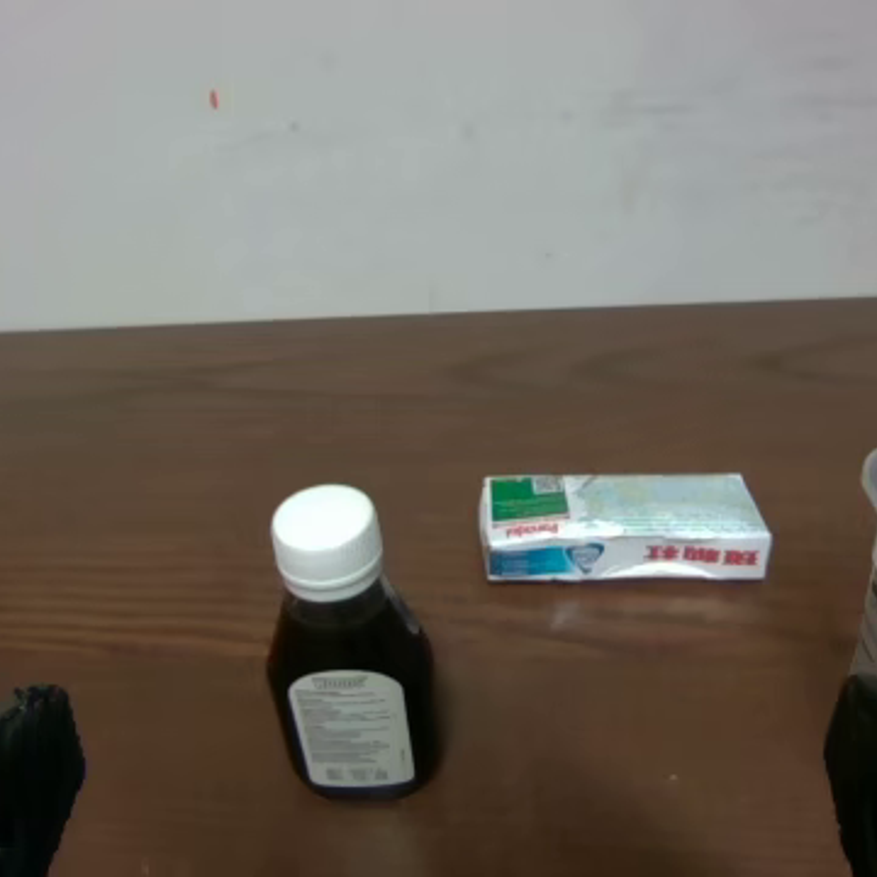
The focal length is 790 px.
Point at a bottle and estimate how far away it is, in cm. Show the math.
Location: (349, 658)
Edge pixels: (271, 647), (424, 637)
Apparent size = √((424 - 271)² + (647 - 637)²) = 153 px
Physical size ≈ 4.7 cm
Distance from the camera = focal length · physical size / apparent size = 790 · 4.7 / 153 = 24.3 cm
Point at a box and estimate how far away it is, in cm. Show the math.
Location: (571, 527)
Edge pixels: (481, 528), (766, 528)
Apparent size = 766 - 481 = 285 px
Physical size ≈ 12.0 cm
Distance from the camera = focal length · physical size / apparent size = 790 · 12.0 / 285 = 33.3 cm
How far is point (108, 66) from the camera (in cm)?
52.6
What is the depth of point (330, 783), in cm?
26.4
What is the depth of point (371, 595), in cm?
23.3
